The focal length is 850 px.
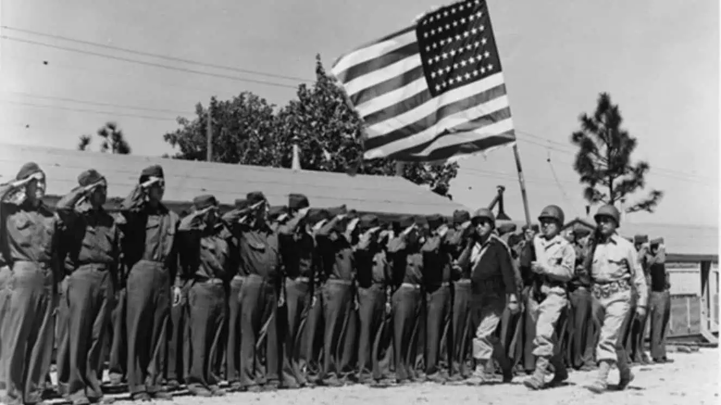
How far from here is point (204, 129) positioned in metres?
46.4

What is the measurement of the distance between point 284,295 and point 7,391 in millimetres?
3003

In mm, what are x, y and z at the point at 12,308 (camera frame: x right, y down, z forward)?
(-2810, 858, 6840)

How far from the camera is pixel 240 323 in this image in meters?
8.57

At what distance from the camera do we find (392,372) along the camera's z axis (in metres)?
9.92

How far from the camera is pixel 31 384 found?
6.90 m

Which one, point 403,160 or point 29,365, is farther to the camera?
point 403,160

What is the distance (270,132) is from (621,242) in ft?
103

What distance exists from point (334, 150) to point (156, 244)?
21486mm

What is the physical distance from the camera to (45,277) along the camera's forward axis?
22.9 feet

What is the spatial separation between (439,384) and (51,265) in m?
4.49

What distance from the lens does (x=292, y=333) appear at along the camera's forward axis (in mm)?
8922

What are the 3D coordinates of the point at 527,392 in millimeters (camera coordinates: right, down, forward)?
(1697, 1935, 8633)

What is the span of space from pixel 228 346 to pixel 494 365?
393 cm

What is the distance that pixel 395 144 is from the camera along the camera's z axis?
10.4 metres

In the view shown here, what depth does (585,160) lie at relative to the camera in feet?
108

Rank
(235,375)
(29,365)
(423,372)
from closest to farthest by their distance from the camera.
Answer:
(29,365) < (235,375) < (423,372)

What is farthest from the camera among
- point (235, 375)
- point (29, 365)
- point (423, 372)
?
point (423, 372)

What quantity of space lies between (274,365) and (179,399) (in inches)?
50.2

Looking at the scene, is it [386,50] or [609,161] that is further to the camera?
[609,161]

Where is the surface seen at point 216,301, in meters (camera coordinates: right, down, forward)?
(-1.41, 0.97, 8.28)

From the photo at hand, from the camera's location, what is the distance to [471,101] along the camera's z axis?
1038 cm

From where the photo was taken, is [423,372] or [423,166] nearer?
[423,372]
